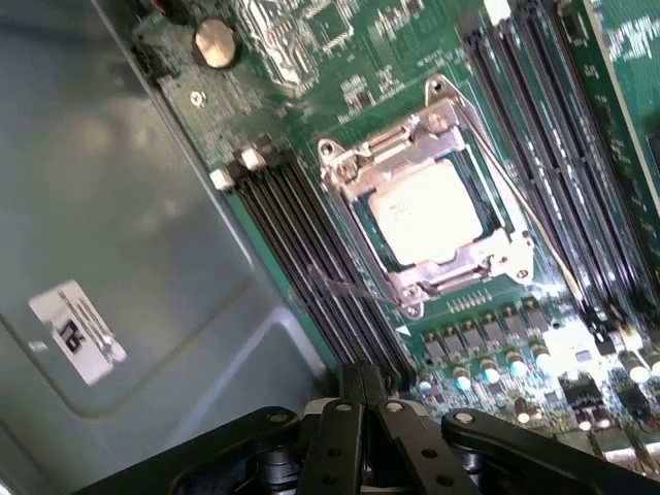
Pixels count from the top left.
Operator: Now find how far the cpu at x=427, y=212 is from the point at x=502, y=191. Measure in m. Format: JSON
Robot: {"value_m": 0.034}
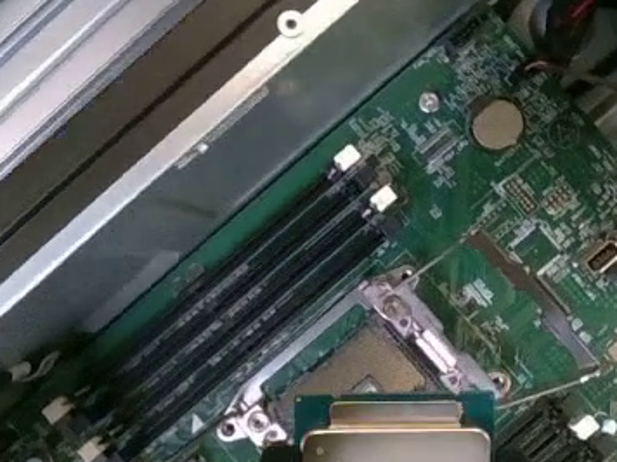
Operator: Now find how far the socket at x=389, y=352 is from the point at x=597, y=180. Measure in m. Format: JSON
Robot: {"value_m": 0.107}
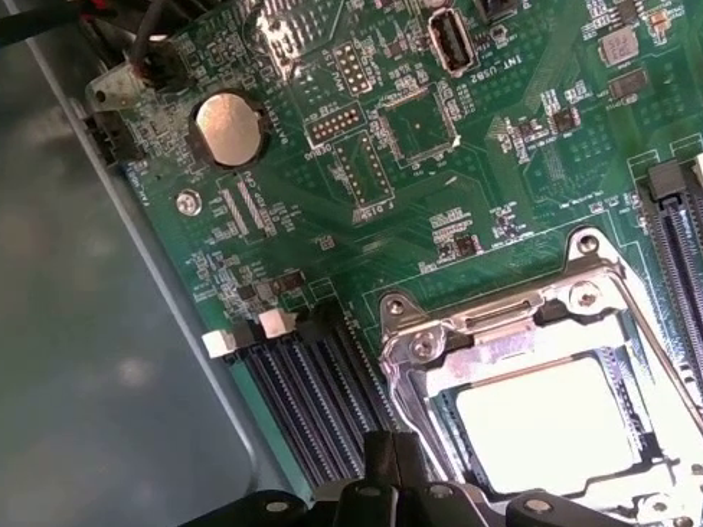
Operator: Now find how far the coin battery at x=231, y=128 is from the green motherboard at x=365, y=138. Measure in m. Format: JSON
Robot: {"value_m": 0.037}
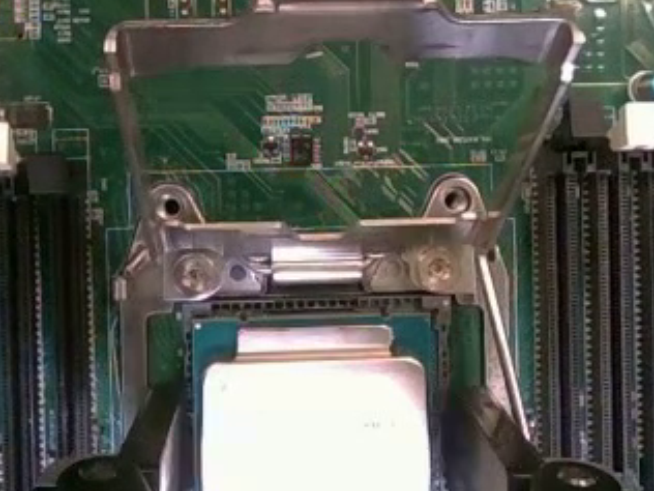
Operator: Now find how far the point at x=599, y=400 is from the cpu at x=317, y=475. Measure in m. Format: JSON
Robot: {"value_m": 0.057}
